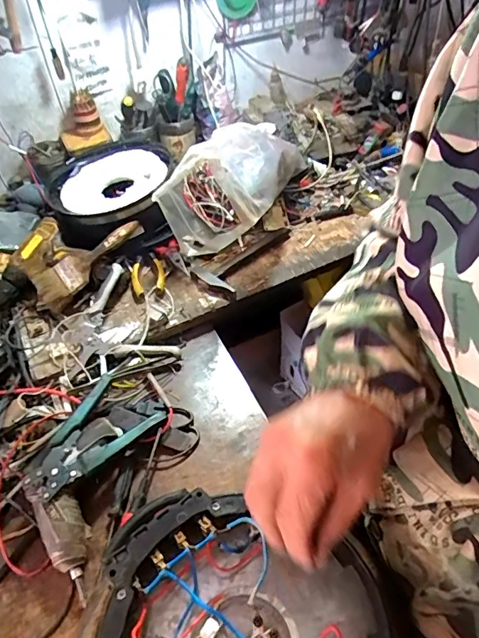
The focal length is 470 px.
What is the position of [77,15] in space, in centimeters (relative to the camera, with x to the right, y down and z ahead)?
(-34.8, -65.3, 100.9)

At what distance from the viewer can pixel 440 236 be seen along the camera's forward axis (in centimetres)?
29.5

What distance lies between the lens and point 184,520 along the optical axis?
1.221ft

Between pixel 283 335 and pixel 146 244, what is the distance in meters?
0.752

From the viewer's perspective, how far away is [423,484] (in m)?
0.362

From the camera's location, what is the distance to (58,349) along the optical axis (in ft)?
2.397

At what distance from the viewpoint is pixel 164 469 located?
2.015 feet

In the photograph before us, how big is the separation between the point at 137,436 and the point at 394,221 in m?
0.415

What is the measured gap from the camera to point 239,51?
115.5 cm

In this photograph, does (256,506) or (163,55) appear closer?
(256,506)

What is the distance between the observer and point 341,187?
3.325 feet

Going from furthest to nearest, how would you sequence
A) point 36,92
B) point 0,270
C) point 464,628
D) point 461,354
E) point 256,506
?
point 36,92 > point 0,270 > point 464,628 > point 256,506 > point 461,354

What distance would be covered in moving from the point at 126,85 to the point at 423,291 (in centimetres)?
102.2

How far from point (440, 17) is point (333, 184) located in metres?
0.443

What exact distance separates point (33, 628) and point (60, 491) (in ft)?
0.445

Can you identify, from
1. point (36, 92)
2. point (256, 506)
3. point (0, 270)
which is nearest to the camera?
point (256, 506)

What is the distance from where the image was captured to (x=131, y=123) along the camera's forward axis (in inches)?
42.26

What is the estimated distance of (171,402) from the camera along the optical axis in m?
0.695

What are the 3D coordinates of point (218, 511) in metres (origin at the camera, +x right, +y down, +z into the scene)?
(-0.017, 0.156, 0.379)

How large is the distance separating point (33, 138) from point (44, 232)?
0.398 metres

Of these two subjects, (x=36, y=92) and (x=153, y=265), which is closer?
(x=153, y=265)

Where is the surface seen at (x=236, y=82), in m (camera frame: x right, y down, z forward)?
(-0.008, -0.591, 1.175)
